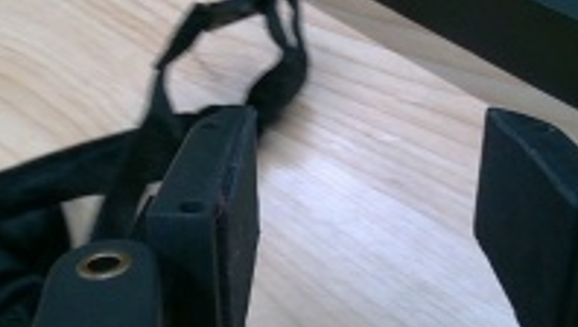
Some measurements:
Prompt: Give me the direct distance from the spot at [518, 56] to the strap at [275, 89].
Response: Straight line: 0.070 m.

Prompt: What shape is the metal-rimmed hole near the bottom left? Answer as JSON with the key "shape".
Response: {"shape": "round"}

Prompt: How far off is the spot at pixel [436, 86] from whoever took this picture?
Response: That's 0.184 m.

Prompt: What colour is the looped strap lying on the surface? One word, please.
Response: Black

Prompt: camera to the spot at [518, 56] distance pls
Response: Close to 0.177 m.

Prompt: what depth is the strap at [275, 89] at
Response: That's 0.168 m.

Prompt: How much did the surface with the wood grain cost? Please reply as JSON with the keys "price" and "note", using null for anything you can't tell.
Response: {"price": null, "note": "The photo doesn't show what the surface cost."}

